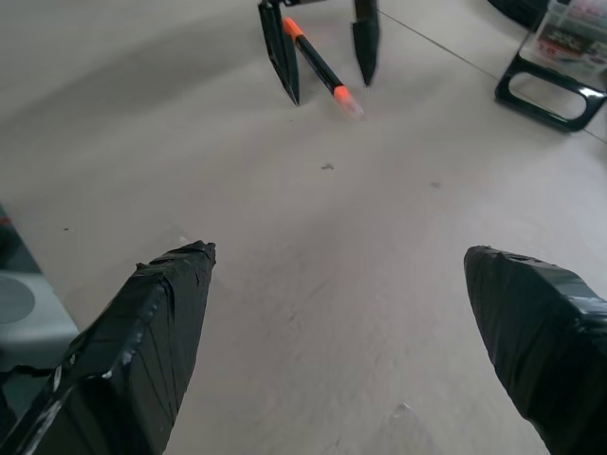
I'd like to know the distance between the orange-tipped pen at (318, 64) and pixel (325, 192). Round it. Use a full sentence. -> The segment joining the orange-tipped pen at (318, 64) and pixel (325, 192) has a length of 13 centimeters.
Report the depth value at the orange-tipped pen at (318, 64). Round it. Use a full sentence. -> In camera coordinates, the orange-tipped pen at (318, 64) has a depth of 31 centimeters.
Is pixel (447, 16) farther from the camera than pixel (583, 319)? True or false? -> true
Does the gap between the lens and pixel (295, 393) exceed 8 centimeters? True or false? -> true
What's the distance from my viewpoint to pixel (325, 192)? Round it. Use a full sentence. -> From the lens, pixel (325, 192) is about 24 centimeters away.
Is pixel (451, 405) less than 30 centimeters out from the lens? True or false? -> true
